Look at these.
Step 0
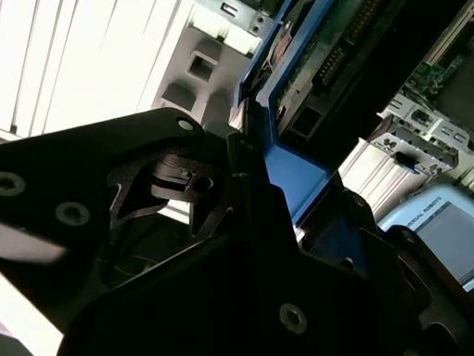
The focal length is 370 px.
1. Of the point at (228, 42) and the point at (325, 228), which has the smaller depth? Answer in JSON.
{"estimate": "point at (325, 228)"}
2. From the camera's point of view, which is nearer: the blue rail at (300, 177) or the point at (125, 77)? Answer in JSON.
{"estimate": "blue rail at (300, 177)"}
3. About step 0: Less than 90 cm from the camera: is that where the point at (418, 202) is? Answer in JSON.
{"estimate": true}
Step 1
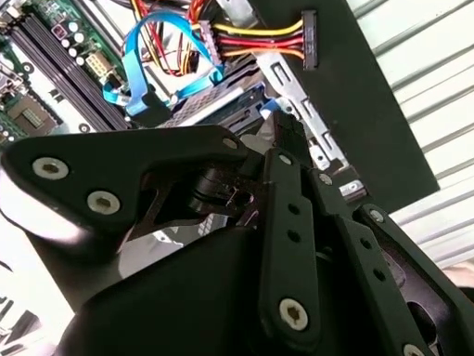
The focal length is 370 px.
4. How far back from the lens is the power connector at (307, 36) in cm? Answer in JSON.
{"estimate_cm": 15.1}
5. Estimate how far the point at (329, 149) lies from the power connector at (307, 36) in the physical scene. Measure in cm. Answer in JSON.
{"estimate_cm": 6.9}
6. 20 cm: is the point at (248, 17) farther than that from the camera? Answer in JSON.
{"estimate": false}
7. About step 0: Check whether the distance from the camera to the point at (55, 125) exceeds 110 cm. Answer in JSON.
{"estimate": false}
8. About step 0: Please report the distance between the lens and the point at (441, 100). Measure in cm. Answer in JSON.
{"estimate_cm": 41.7}
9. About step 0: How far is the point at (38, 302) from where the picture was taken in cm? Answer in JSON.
{"estimate_cm": 6.4}
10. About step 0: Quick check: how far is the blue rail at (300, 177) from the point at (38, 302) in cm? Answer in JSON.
{"estimate_cm": 8.9}
